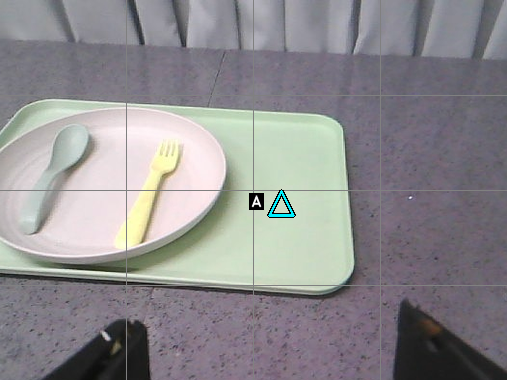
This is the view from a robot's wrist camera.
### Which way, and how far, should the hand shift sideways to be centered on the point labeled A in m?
Right by 0.016 m

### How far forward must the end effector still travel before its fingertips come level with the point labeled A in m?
0.338 m

